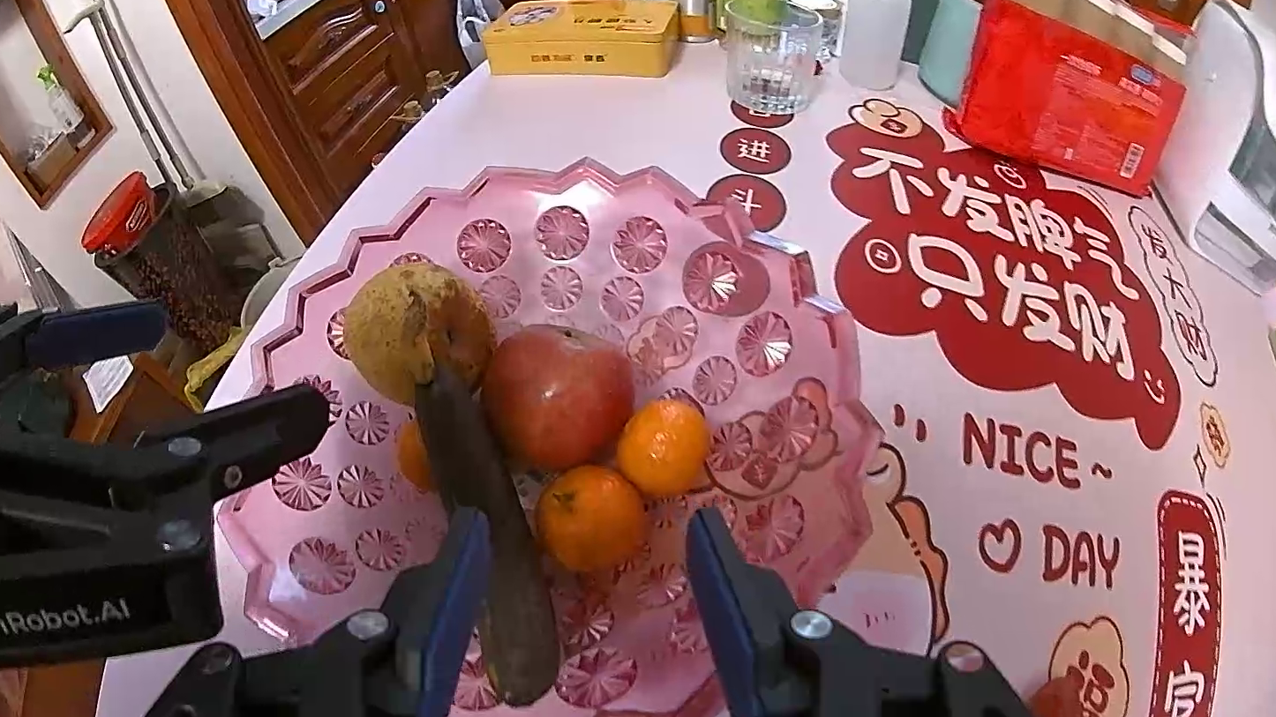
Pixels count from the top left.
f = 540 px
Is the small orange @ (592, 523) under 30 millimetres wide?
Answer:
No
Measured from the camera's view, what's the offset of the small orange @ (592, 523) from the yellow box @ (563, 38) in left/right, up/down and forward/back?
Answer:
Right 25 millimetres; down 379 millimetres; back 234 millimetres
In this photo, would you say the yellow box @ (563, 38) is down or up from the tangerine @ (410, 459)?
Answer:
Up
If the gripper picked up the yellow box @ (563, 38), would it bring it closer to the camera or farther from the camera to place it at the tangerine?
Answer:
Closer
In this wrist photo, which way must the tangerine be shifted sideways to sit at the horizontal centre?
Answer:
Right
